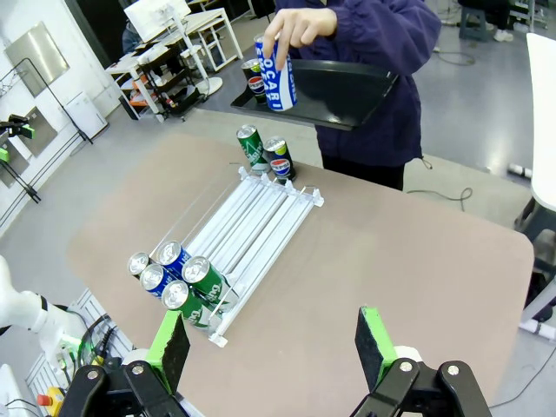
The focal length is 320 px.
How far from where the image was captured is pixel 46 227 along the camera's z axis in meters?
2.667

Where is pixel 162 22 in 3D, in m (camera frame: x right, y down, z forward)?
(-0.983, -1.736, 2.312)

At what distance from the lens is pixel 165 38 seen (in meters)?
2.547

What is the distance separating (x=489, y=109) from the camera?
174.5 cm

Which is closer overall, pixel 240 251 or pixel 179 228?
pixel 240 251

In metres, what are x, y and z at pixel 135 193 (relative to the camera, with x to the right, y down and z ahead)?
(-0.510, -0.094, 1.103)

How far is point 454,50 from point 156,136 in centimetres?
282.8

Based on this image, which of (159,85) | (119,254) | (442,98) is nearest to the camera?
(119,254)

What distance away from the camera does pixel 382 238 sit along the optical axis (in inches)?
23.37

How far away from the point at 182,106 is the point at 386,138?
8.329ft

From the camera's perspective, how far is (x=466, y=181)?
1503 millimetres

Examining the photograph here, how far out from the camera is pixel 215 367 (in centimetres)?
58.8

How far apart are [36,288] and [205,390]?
2.440 metres

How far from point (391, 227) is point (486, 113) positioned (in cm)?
181.2

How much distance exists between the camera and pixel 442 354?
0.421m

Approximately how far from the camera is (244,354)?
57.9 centimetres

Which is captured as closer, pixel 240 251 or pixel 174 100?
pixel 240 251

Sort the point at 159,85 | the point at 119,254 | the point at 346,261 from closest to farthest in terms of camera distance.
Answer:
the point at 346,261, the point at 119,254, the point at 159,85

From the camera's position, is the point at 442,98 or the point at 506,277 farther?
the point at 442,98

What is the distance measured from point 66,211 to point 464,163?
3295mm

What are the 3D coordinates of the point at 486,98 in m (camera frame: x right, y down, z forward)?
(1.539, -0.863, 1.803)

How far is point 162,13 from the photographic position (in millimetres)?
2267

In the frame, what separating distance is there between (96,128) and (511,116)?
4.151 m
